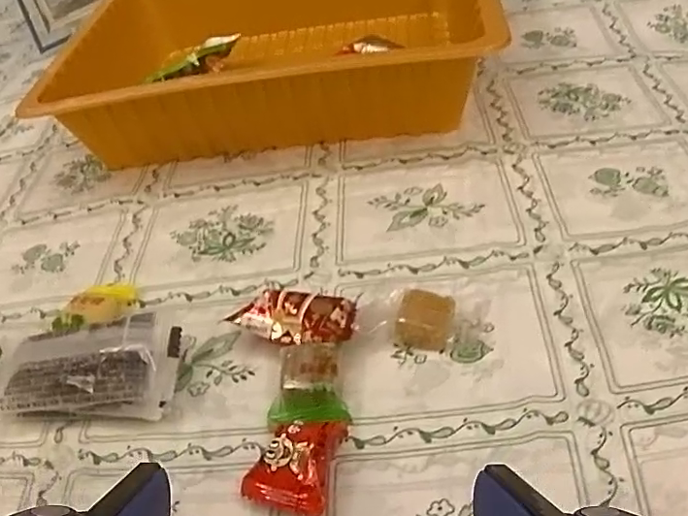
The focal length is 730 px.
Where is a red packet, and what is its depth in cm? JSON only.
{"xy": [291, 466], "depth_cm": 22.9}
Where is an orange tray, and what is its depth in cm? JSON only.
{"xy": [284, 114], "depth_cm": 37.7}
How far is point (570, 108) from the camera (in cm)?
38.2
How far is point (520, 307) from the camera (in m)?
0.279
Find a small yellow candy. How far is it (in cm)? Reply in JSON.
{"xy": [102, 304], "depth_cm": 31.6}
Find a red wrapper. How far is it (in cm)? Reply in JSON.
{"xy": [299, 315], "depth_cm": 27.7}
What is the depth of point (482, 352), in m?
0.267
